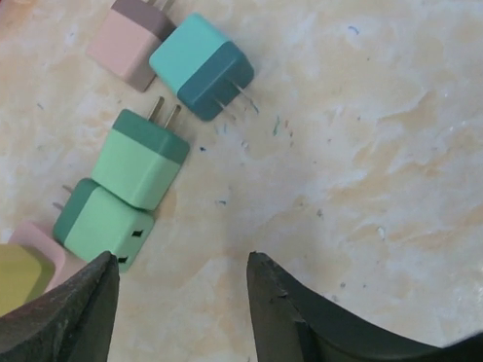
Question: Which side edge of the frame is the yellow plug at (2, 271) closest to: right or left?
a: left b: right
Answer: a

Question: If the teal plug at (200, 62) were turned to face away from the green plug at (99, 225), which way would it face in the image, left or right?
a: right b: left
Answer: a

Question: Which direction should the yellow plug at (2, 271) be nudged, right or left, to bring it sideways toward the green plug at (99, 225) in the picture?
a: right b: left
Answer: a

